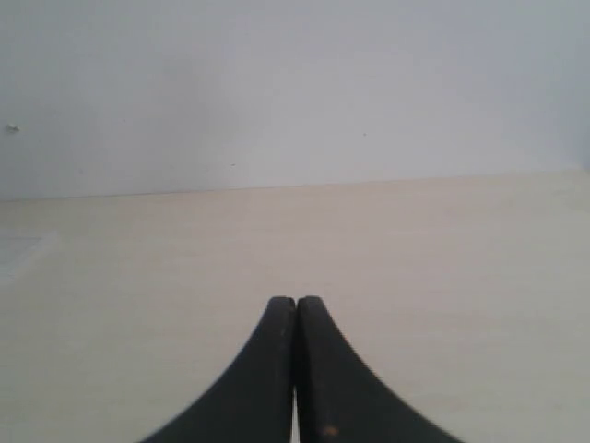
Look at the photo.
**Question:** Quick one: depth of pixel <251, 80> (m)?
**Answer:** 0.663 metres

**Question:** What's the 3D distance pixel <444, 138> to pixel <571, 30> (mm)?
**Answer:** 211 millimetres

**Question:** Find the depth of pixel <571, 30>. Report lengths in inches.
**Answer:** 24.3 inches

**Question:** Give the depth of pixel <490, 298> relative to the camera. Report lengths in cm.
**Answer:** 45.4 centimetres

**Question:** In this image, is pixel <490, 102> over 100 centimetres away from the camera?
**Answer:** nope

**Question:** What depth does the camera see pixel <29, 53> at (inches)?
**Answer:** 26.0 inches

